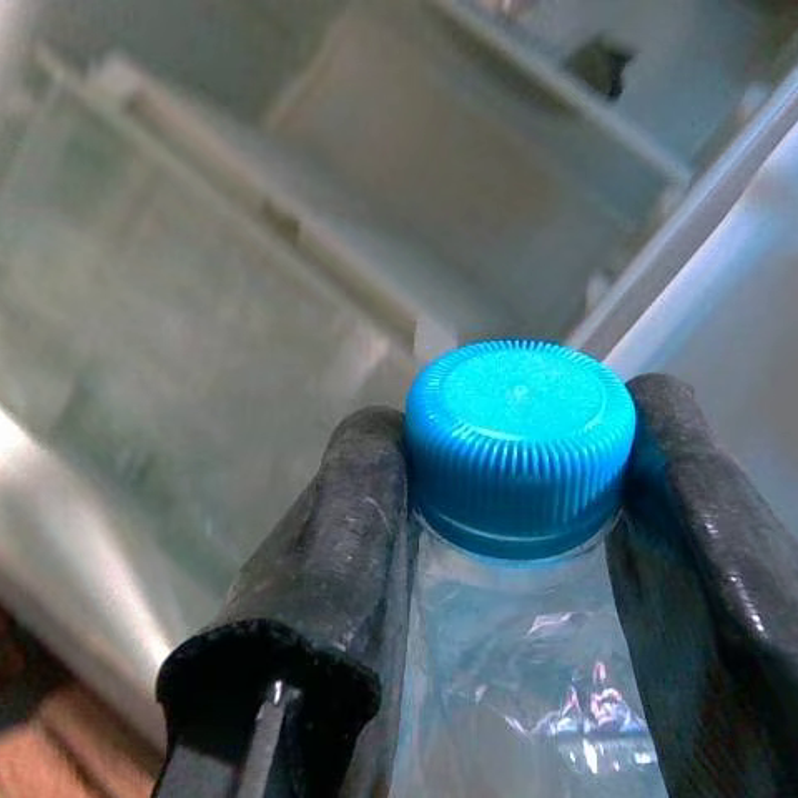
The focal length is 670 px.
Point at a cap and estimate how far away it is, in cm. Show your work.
Position in the image: (519, 436)
Edge pixels: (408, 444), (627, 455)
Span in pixels = √((627 - 408)² + (455 - 444)²) = 219 px
Real span ≈ 2.7 cm
Depth = focal length × real span / span in pixels = 670 × 2.7 / 219 = 8.3 cm
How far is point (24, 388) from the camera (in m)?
0.468
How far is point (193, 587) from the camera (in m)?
0.451
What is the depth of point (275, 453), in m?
0.437
